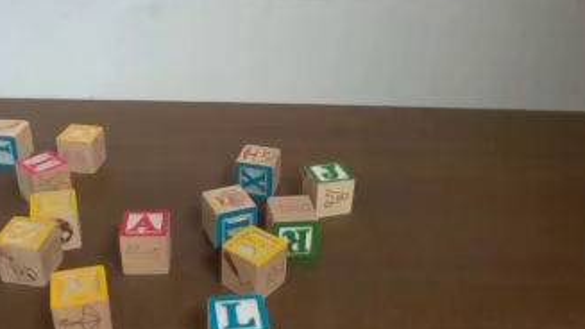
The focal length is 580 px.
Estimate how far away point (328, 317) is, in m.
0.347
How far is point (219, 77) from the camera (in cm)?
62.6
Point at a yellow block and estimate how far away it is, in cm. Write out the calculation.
Pixel: (79, 286)
Edges: (50, 290), (107, 282)
Size in pixels = sqrt((107 - 50)^2 + (290 - 282)^2) = 58 px
True size: about 3.1 cm
Distance = focal length * true size / size in pixels = 580 * 3.1 / 58 = 31.0 cm
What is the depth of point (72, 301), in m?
0.314
